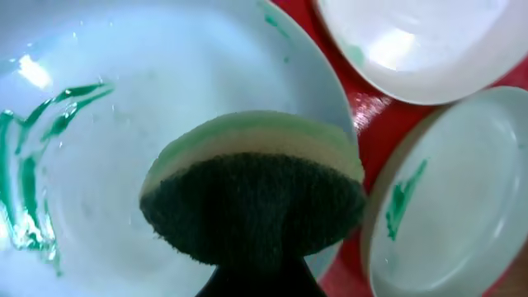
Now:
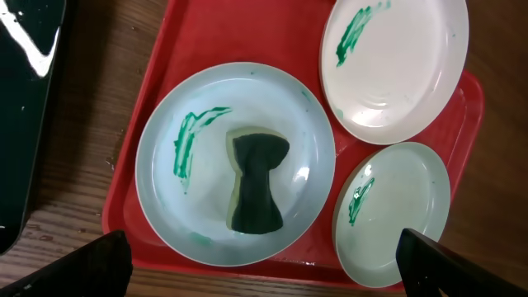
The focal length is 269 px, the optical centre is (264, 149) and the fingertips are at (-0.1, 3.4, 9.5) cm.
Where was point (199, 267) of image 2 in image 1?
out of view
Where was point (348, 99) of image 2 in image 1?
[369, 21]
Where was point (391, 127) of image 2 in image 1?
[452, 63]
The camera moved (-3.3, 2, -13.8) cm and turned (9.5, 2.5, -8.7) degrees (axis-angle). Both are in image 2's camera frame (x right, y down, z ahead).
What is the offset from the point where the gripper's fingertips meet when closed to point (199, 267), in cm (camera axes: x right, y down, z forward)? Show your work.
Match in image 1: out of view, so can't triangulate
Depth by eye ≈ 24.5 cm
Right of the camera ≈ -6.0 cm
Down from the camera ≈ 10.9 cm
From the fingertips = (right, down, depth) - fingertips = (-6.0, 10.9, 24.5) - (-0.1, 3.4, 9.5) = (-5.9, 7.5, 15.0) cm
Between the fingers? no
